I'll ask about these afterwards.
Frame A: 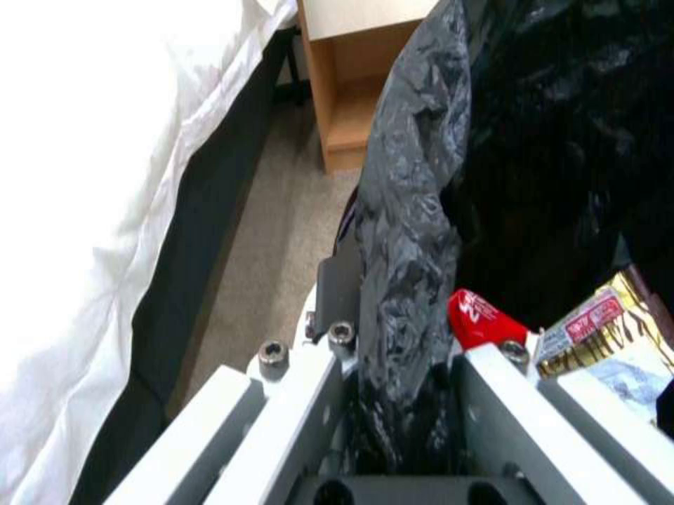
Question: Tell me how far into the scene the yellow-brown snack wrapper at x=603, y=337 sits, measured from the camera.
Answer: About 216 mm from the camera.

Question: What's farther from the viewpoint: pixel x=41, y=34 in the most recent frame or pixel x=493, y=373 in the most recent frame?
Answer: Pixel x=41, y=34 in the most recent frame is farther.

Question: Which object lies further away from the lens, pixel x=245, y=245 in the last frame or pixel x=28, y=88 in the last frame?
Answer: Pixel x=245, y=245 in the last frame is further.

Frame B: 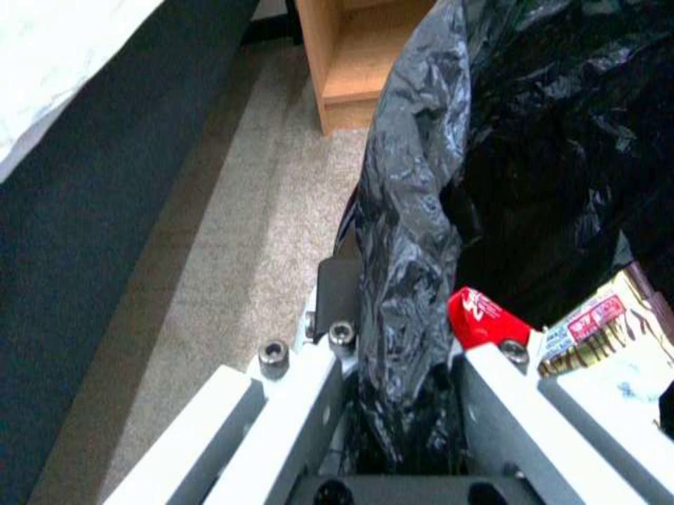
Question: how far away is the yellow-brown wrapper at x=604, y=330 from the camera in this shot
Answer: Approximately 214 mm.

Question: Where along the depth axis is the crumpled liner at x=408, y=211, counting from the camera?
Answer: Depth: 89 mm.

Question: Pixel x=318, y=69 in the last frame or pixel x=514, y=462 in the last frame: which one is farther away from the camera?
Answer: Looks like pixel x=318, y=69 in the last frame.

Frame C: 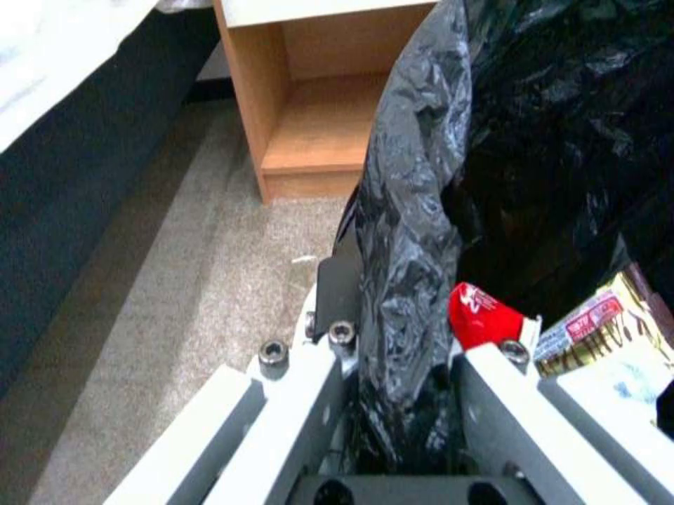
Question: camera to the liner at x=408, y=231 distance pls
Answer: 87 mm or so.

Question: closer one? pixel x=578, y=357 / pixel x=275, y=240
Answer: Should be pixel x=578, y=357.

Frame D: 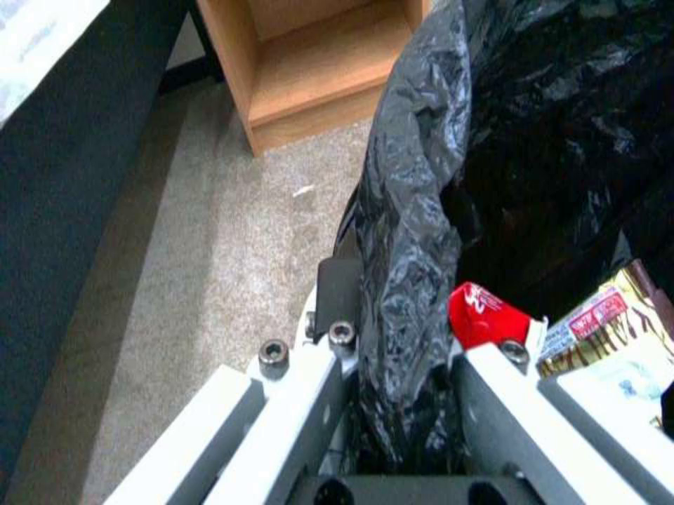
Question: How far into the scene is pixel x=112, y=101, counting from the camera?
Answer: Depth: 479 mm.

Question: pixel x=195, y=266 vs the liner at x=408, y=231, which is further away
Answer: That would be pixel x=195, y=266.

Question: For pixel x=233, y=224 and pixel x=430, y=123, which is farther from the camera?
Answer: Pixel x=233, y=224 lies farther out.

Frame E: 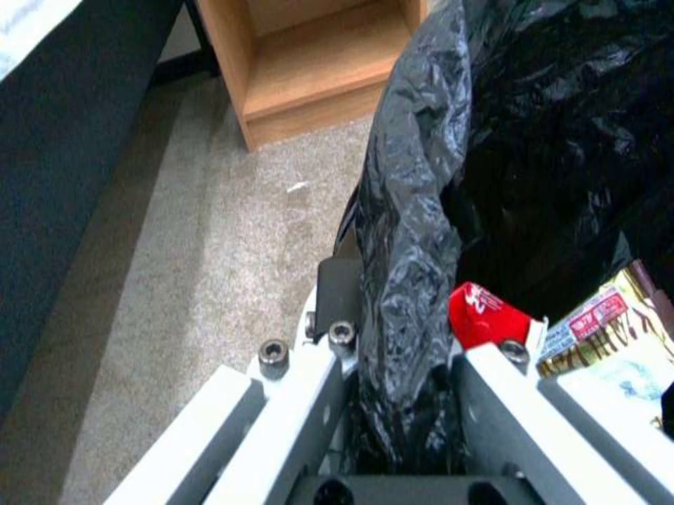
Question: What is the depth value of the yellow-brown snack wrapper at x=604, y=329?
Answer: 219 mm, roughly.

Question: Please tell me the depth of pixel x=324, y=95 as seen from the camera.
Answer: It's roughly 719 mm from the lens.

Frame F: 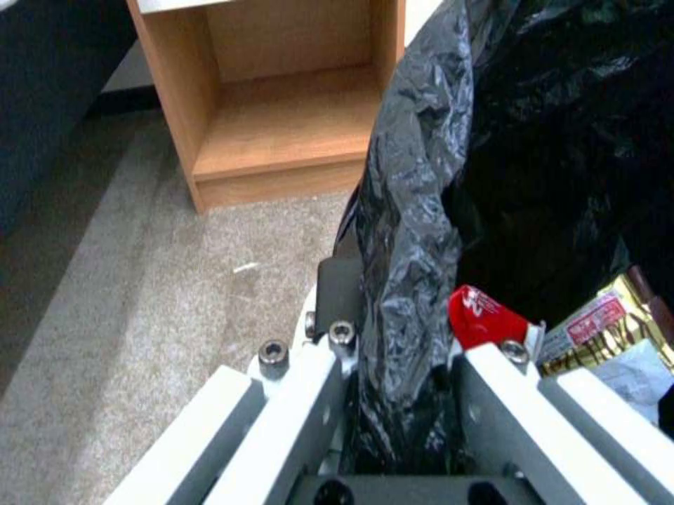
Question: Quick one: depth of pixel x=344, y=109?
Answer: I'd estimate 726 mm.

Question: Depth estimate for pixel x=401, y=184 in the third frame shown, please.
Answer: Somewhere near 94 mm.

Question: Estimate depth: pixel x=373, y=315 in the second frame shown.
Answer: 87 mm, roughly.

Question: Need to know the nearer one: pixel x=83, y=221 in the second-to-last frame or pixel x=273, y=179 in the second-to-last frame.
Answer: Going with pixel x=83, y=221 in the second-to-last frame.

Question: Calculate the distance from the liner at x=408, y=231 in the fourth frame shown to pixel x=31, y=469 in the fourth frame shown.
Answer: ~684 mm

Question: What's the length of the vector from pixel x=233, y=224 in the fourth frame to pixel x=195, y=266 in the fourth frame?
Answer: Looks like 95 mm.

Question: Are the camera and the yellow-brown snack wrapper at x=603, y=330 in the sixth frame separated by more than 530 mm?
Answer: Nope.

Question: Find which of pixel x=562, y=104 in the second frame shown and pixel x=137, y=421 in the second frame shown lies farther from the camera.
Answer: I think pixel x=137, y=421 in the second frame shown.

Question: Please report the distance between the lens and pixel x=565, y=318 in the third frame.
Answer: About 240 mm.

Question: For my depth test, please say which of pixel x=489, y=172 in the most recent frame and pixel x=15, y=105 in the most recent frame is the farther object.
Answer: Pixel x=15, y=105 in the most recent frame, it's more distant.

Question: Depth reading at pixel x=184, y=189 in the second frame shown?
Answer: Roughly 766 mm from the viewpoint.

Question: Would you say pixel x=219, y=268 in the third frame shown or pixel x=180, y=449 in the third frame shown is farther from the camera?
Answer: Farther: pixel x=219, y=268 in the third frame shown

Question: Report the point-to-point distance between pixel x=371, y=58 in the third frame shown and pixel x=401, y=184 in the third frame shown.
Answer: Estimated: 848 mm.

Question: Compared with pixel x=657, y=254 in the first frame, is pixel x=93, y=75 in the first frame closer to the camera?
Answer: Nope.

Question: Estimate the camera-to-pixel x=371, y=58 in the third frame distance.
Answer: Estimated at 863 mm.

